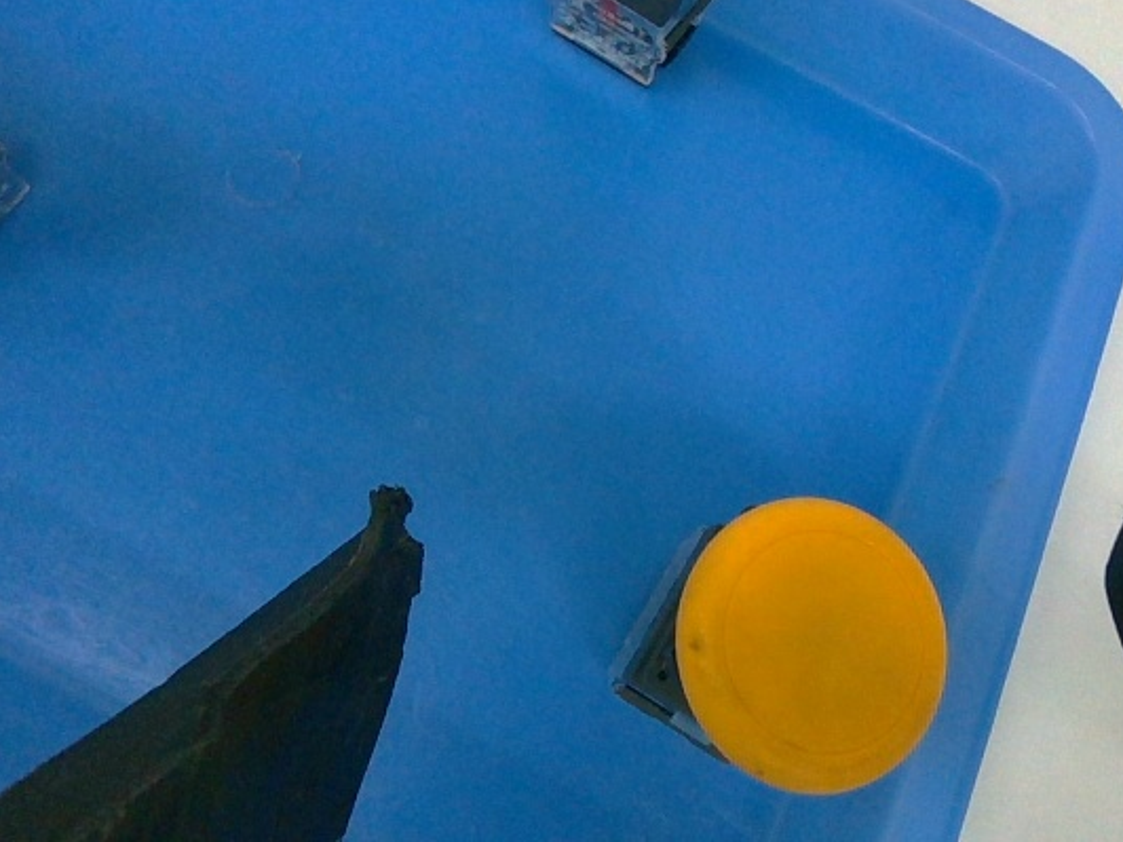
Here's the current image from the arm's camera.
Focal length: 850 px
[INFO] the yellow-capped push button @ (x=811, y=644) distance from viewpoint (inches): 4
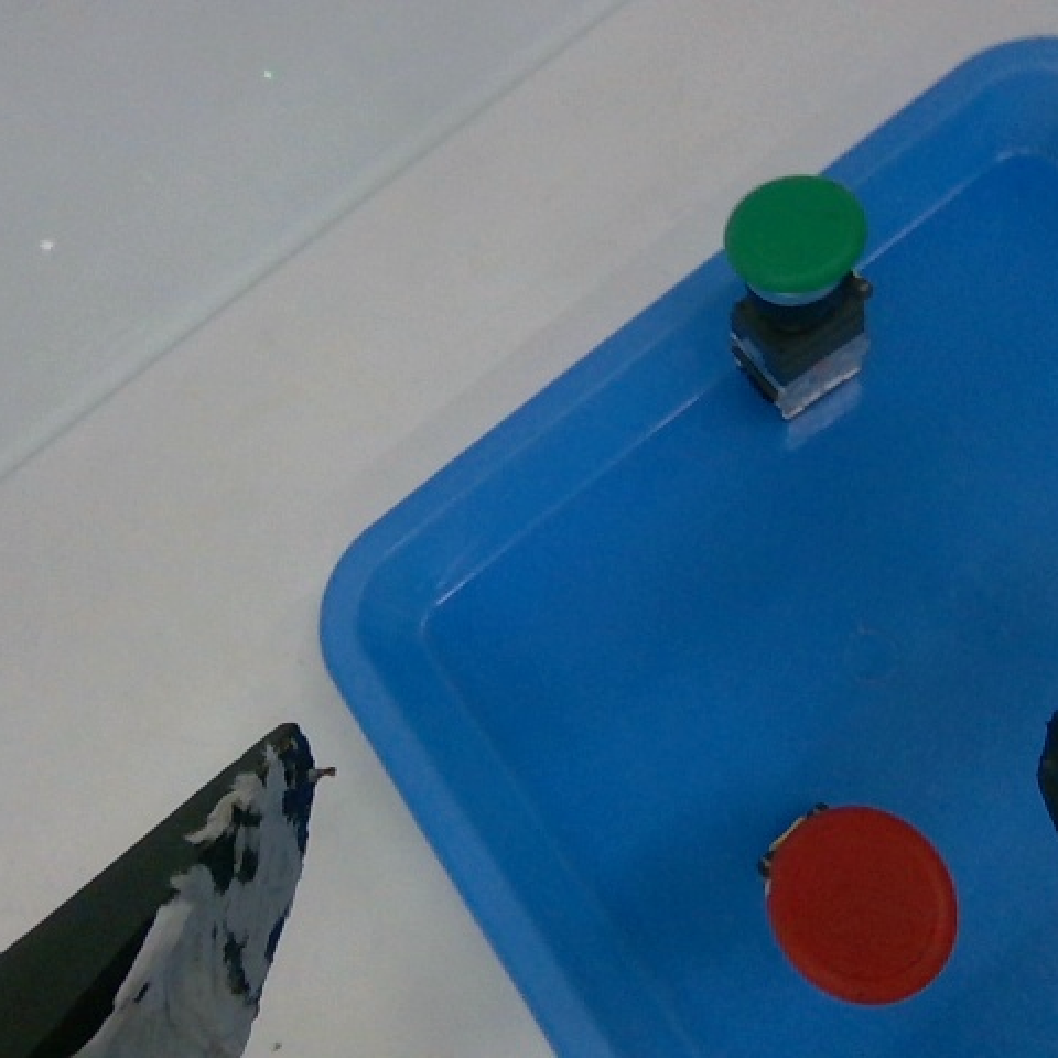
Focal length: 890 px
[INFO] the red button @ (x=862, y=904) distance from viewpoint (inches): 7
